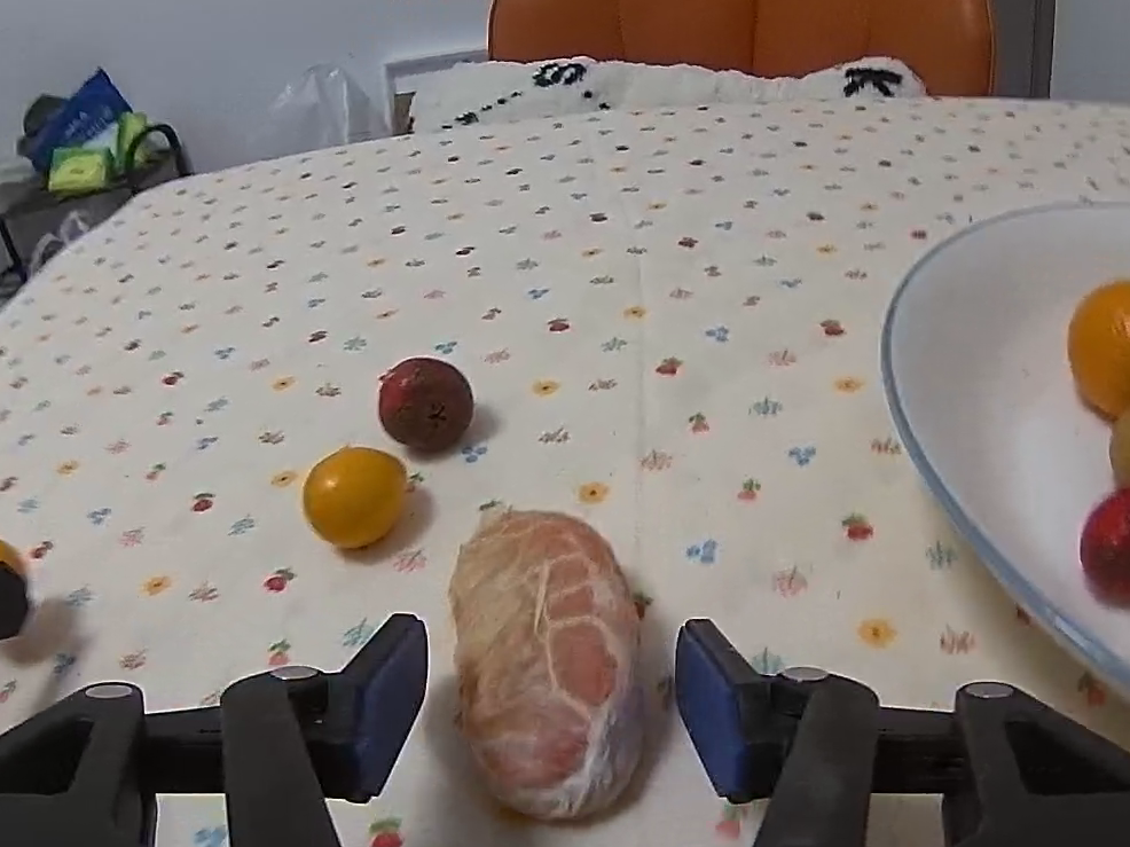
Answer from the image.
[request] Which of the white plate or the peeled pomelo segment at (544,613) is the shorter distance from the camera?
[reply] The peeled pomelo segment.
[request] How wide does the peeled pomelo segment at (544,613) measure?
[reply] 29 mm.
